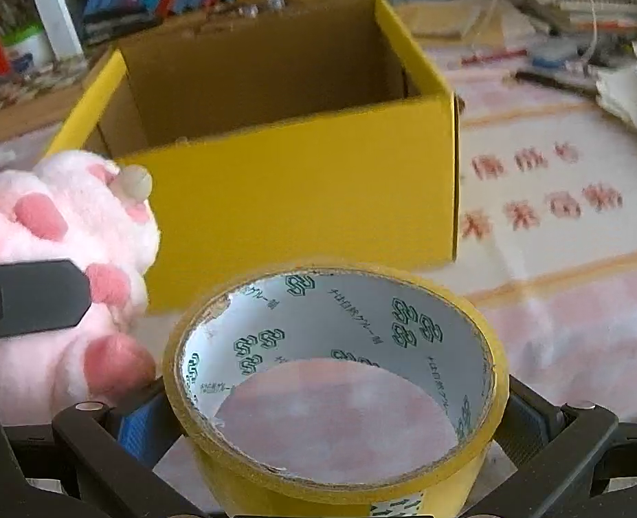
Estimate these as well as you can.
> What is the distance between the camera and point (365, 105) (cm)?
It's about 45.4 cm away.
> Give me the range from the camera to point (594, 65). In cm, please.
Somewhere near 47.6 cm.
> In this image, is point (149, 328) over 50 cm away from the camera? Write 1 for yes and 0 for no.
0
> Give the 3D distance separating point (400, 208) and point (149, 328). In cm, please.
Roughly 17.3 cm in a straight line.
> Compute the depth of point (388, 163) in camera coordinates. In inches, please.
Around 10.2 in.
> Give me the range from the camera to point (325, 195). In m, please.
It's 0.270 m away.
